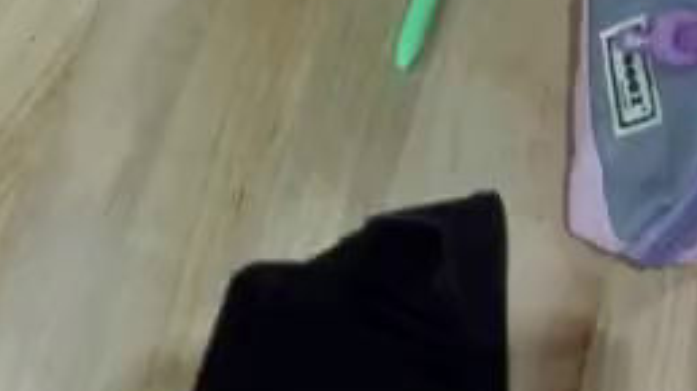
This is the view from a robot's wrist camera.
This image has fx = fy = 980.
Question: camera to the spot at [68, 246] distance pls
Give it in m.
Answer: approx. 0.396 m

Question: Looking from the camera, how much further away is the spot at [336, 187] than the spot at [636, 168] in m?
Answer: approx. 0.063 m

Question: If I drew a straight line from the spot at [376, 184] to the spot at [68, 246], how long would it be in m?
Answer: approx. 0.118 m

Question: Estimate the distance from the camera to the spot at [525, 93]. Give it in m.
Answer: approx. 0.392 m

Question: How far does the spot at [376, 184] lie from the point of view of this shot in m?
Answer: approx. 0.389 m

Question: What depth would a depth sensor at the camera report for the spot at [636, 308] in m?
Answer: approx. 0.369 m

